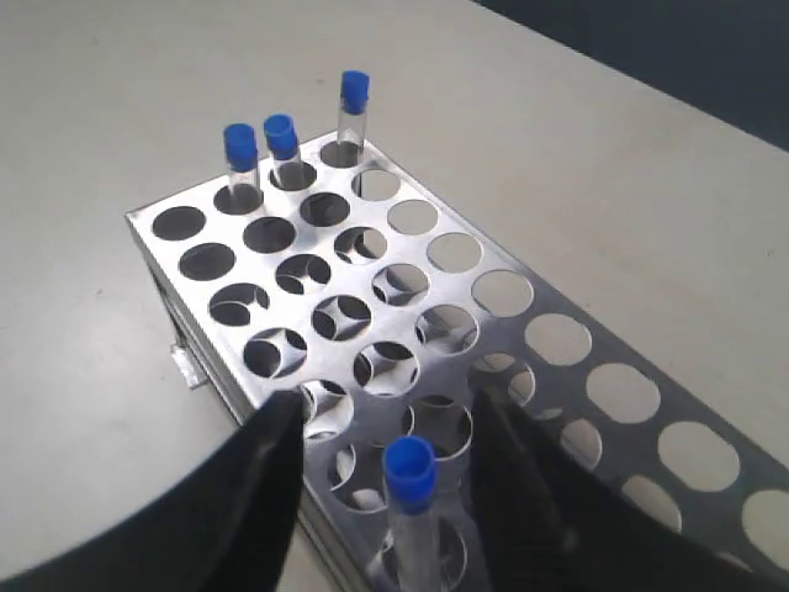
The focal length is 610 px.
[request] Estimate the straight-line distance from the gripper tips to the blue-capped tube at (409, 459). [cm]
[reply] approx. 1.7 cm
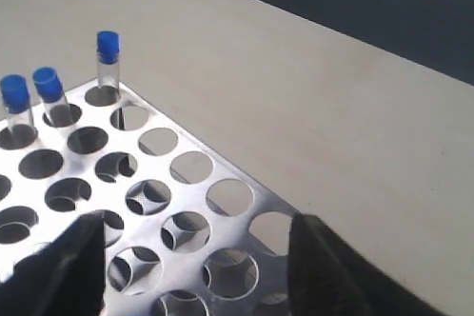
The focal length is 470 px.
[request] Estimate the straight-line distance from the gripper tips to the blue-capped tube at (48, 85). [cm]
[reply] approx. 13.5 cm
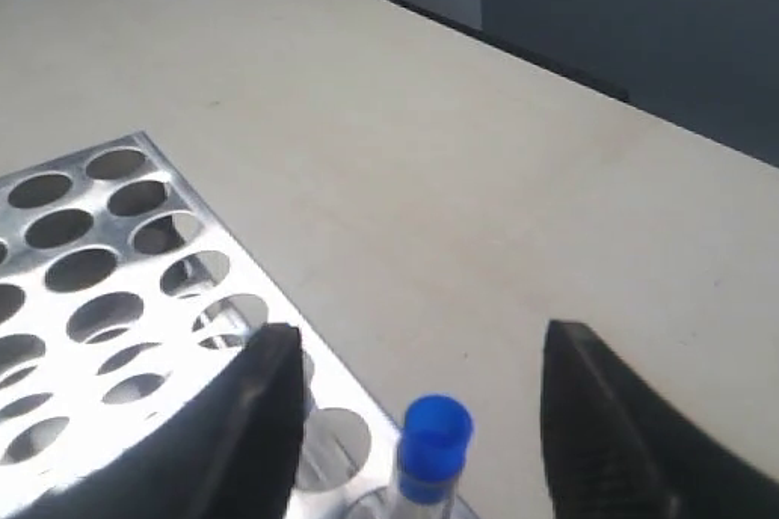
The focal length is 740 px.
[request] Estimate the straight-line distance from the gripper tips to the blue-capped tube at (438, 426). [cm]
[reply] approx. 1.2 cm
